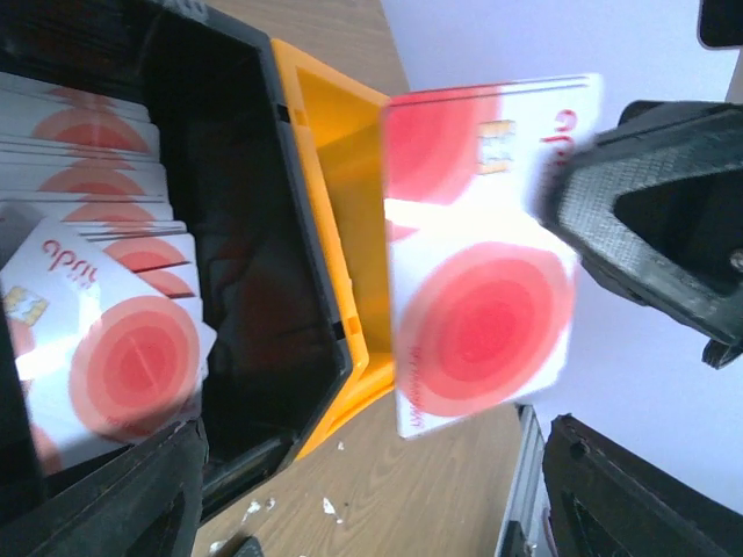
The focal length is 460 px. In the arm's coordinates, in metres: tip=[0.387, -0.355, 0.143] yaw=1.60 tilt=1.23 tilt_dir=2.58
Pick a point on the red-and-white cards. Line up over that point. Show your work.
Red-and-white cards: pixel (105, 302)
Where the gripper would land: (80, 471)
Offset right in the picture ≈ -0.013 m, ignoring height (the point only appears right of the landing spot because of the viewpoint)
Offset up in the picture ≈ 0.054 m
Picture right, in the arm's axes = (cos(yaw), sin(yaw)) = (cos(1.60), sin(1.60)) = (-0.029, 1.000)
Picture up, in the arm's axes = (-sin(yaw), cos(yaw)) = (-1.000, -0.029)
Move = offset right * picture right + offset up * picture up = -0.013 * (-0.029, 1.000) + 0.054 * (-1.000, -0.029) = (-0.054, -0.015) m
Goal = tip + move = (0.387, -0.355) + (-0.054, -0.015) = (0.333, -0.370) m
Distance to move = sqrt((-0.054)^2 + (-0.015)^2) = 0.056 m
Already lined up (within 0.02 m)? 0.056 >= 0.02, so no
